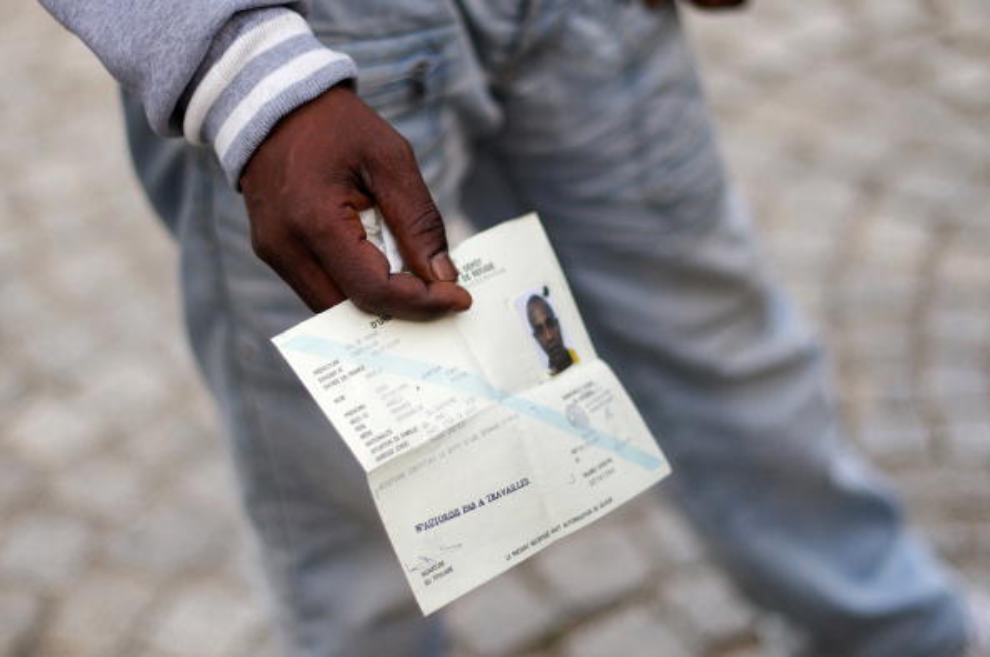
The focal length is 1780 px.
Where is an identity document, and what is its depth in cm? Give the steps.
Position in the image: (480, 416)
Endpoints: (347, 302), (560, 536)
Span in the image = √((560 - 347)² + (536 - 302)²) = 316 px
True span ≈ 17.0 cm
Distance = focal length × true span / span in the image = 1780 × 17.0 / 316 = 95.8 cm
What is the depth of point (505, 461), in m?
0.958
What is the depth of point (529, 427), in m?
0.967
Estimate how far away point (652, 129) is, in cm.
118.7
